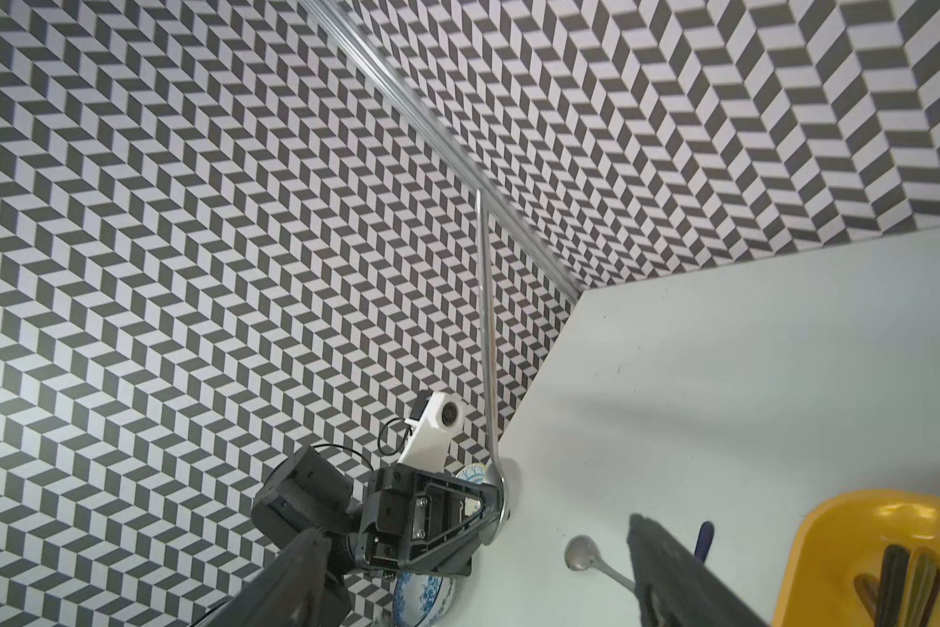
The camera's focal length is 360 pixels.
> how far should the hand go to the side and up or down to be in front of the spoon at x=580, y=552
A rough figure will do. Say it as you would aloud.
Right: six inches; down: twelve inches
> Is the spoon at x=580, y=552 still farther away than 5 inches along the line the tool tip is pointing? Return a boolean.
True
